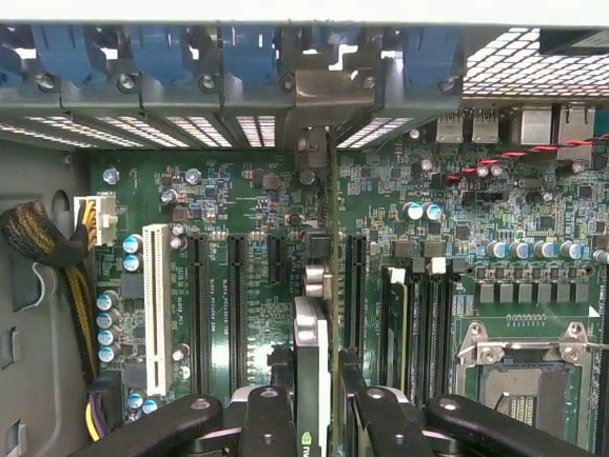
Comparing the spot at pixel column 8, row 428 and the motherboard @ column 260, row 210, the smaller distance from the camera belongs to the spot at pixel column 8, row 428.
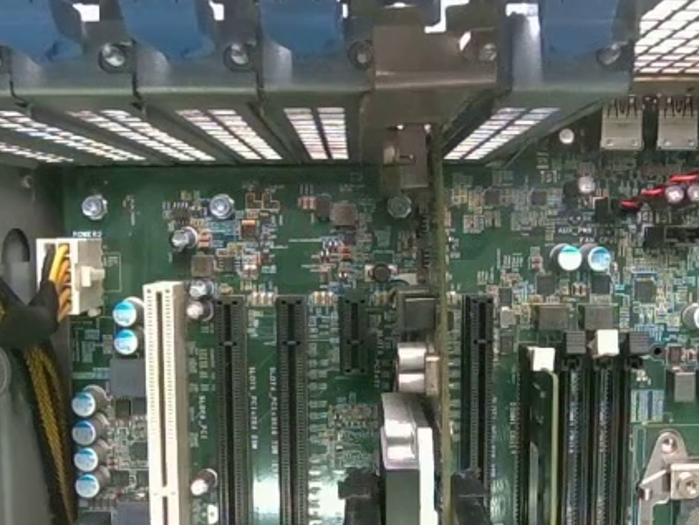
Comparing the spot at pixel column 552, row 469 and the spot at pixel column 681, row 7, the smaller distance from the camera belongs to the spot at pixel column 681, row 7.
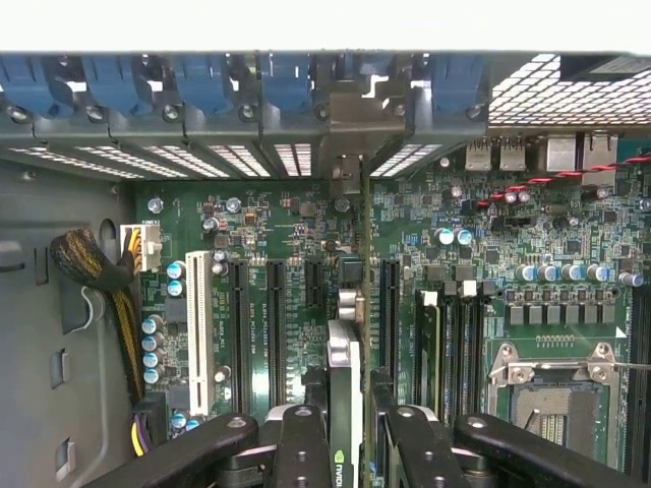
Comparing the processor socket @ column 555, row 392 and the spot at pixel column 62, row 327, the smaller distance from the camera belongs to the spot at pixel column 62, row 327.
